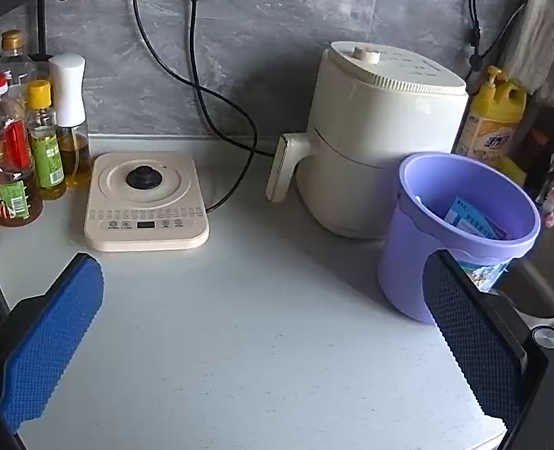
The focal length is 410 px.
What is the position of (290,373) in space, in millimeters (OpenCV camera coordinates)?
(15, 165, 427)

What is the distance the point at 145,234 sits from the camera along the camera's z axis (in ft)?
1.699

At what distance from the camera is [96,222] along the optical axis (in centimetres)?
51.2

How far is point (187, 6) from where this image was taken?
0.539m

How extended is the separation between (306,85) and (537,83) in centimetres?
51.8

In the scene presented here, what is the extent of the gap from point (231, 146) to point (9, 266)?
0.427 meters

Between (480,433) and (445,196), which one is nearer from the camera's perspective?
(480,433)

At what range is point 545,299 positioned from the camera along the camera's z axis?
75.8 centimetres

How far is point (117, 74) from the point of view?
58.1cm

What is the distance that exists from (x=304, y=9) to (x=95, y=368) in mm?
594

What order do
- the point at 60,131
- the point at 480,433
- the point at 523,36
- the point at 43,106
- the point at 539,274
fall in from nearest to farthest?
1. the point at 480,433
2. the point at 43,106
3. the point at 60,131
4. the point at 523,36
5. the point at 539,274

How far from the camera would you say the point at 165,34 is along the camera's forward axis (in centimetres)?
55.9

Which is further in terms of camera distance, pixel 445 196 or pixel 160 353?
pixel 445 196

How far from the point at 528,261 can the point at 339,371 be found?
65.2 centimetres

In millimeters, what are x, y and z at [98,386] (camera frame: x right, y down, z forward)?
(-178, 175, 367)

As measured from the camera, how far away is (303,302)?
0.511 metres

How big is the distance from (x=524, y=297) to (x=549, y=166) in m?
0.301

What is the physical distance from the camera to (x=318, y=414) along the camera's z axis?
39.1cm

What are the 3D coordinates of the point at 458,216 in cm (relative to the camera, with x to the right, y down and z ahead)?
(25.4, -0.3, 53.0)

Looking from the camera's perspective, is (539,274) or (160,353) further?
(539,274)

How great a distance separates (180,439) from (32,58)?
1.821ft

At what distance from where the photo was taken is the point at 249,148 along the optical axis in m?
0.713

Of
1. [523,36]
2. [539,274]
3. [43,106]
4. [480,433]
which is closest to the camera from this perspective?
[480,433]
